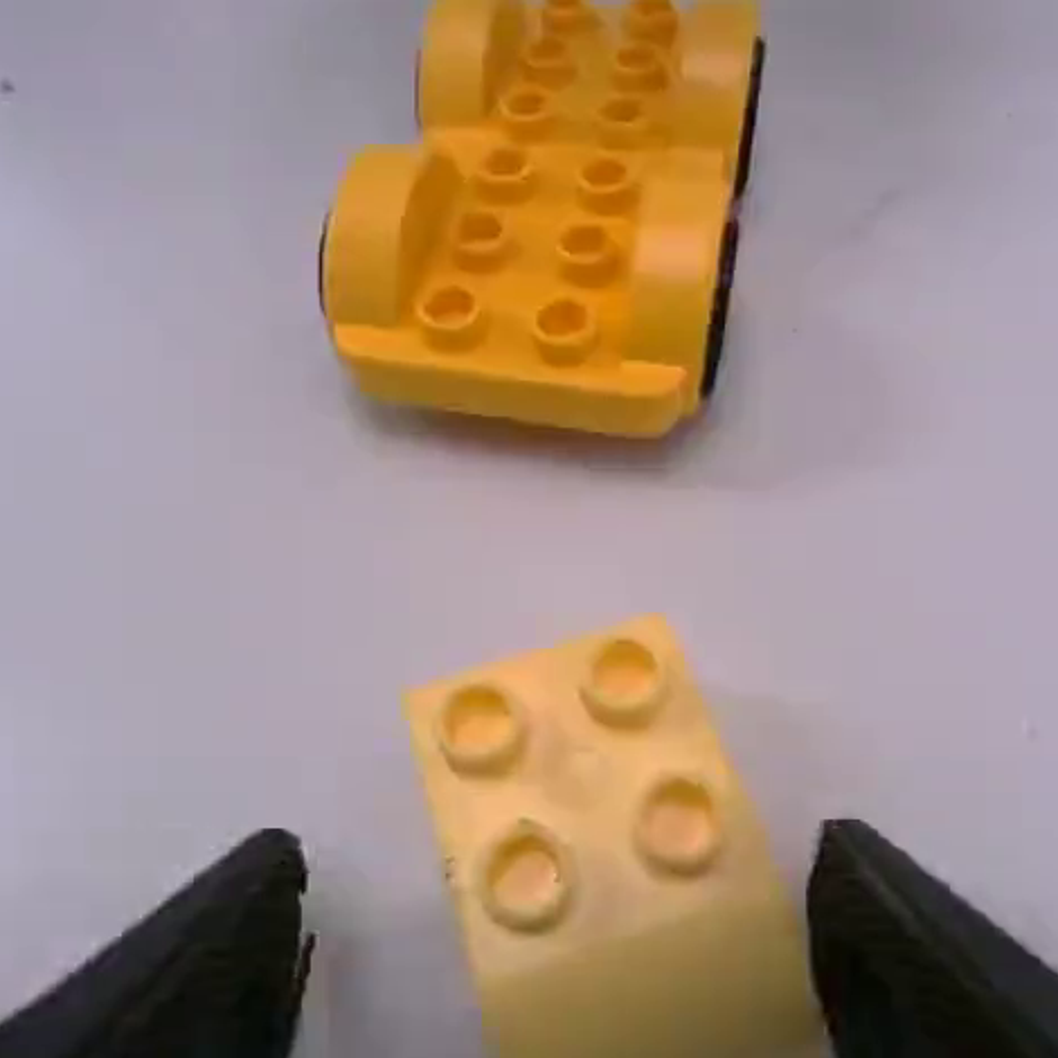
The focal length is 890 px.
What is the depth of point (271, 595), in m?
0.131
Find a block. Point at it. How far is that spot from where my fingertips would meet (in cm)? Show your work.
Where the fingertips would meet: at (562, 874), depth ≈ 9.5 cm
Block: at (626, 910), depth ≈ 8.3 cm
Ahead = object depth - fingertip depth = 8.3 - 9.5 = -1.2 cm
Right of the fingertips ≈ 0.6 cm
Down from the fingertips ≈ -0.1 cm
Total distance = √(ahead² + right² + down²) = √((-1.2)² + 0.6² + (-0.1)²) = 1.3 cm
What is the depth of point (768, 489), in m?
0.137
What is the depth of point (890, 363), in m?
0.149
